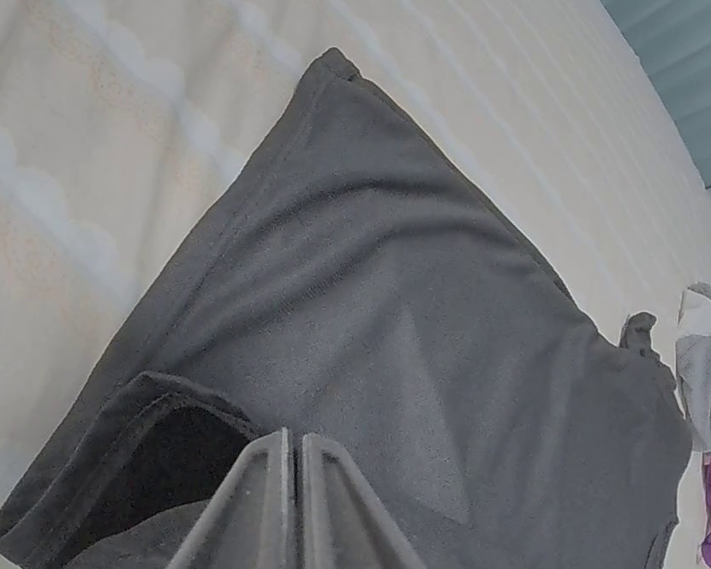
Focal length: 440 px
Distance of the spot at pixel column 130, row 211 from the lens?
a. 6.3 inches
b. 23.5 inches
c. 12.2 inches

a

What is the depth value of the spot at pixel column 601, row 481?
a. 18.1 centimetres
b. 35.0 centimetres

b

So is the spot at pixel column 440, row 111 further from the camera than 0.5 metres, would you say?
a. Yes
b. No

b

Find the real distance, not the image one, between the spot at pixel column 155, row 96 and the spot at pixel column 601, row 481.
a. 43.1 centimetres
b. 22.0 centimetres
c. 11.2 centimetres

a

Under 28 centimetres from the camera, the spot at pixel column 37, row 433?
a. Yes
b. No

a

